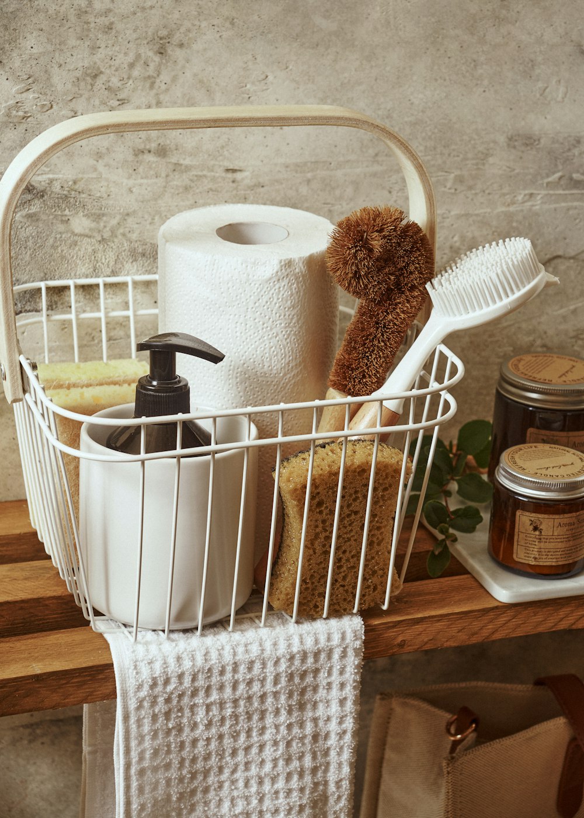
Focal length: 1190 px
depth to the white ceramic soap dispenser:
27 inches
the brown sponge at (344,530) camera range:
28 inches
true distance the white ceramic soap dispenser at (167,505) to the brown sponge at (344,530):
4 inches
the white cleaning brush at (462,310) distance from lens:
28 inches
the spot at pixel (459,51) camera depth:
35 inches
line length the spot at pixel (446,206) to the white cleaning brush at (462,310):
9 inches
